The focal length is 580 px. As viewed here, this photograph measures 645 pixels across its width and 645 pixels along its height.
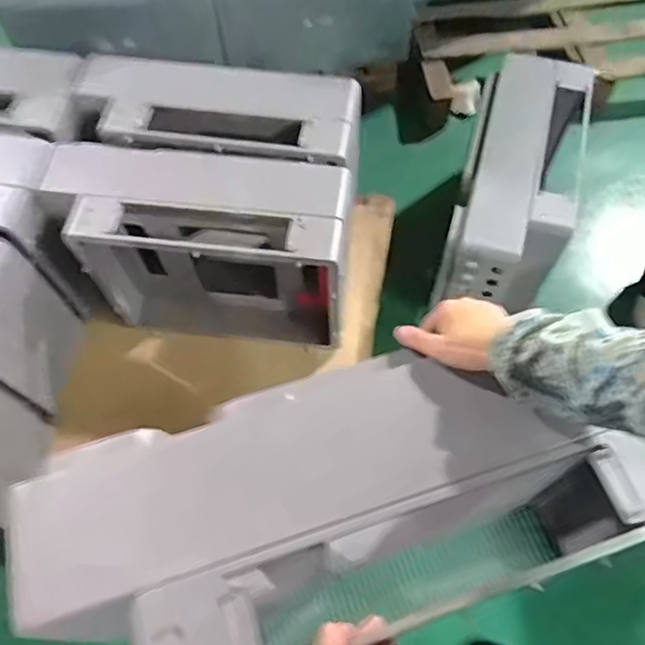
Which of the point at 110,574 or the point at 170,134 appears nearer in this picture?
the point at 110,574

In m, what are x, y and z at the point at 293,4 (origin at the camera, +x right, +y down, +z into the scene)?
(-0.079, -0.858, 1.563)

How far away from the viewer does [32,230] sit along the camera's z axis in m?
1.068

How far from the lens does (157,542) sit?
0.531 metres

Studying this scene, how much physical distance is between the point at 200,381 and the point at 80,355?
0.278 meters

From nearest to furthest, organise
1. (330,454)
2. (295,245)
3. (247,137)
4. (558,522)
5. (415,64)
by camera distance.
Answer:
(330,454) → (558,522) → (295,245) → (247,137) → (415,64)

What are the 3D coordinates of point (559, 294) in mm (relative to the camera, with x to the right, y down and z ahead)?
(669, -78, 1633)

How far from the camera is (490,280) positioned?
116.8 cm

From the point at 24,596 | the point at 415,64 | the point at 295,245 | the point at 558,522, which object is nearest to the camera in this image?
the point at 24,596

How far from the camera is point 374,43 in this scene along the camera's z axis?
1.584 m

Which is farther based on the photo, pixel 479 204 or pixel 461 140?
pixel 461 140

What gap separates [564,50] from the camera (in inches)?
65.61

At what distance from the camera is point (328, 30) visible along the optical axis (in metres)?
1.587

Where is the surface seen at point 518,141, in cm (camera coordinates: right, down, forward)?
(39.4, -36.3, 116.1)

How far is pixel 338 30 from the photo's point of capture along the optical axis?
5.164 feet

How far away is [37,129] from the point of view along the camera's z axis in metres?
1.117

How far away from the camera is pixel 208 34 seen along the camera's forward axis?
4.672ft

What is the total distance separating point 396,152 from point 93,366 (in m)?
1.042

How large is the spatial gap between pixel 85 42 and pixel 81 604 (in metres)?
1.315

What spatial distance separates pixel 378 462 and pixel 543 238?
78.4 centimetres

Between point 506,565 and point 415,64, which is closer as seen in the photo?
point 506,565

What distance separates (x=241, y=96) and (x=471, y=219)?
527 millimetres

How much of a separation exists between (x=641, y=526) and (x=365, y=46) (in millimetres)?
1463
